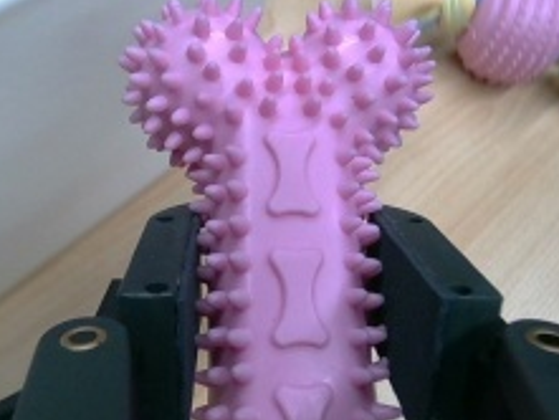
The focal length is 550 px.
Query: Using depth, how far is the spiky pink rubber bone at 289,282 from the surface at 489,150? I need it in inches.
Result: roughly 10.2 in
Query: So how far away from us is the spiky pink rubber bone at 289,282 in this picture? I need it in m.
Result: roughly 0.083 m
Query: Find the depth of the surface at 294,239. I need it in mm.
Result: roughly 86 mm
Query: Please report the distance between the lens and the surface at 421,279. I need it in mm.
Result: roughly 79 mm
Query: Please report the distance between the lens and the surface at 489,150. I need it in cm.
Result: roughly 31.1 cm
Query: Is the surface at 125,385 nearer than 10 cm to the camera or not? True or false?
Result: true
